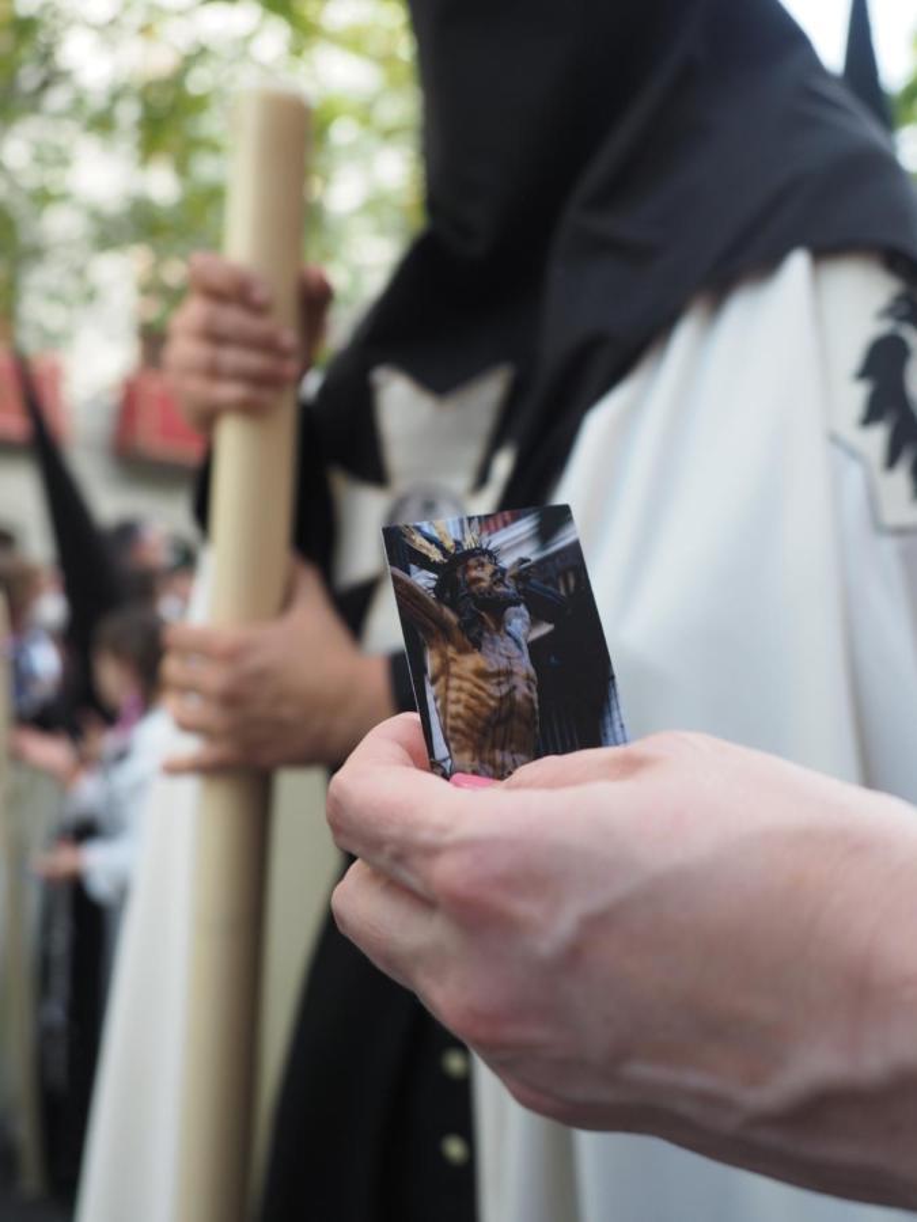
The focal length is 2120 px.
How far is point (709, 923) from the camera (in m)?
0.54
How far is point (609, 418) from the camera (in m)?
0.88
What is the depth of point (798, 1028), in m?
0.54
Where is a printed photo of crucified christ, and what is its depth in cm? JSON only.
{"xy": [503, 638], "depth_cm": 59.7}
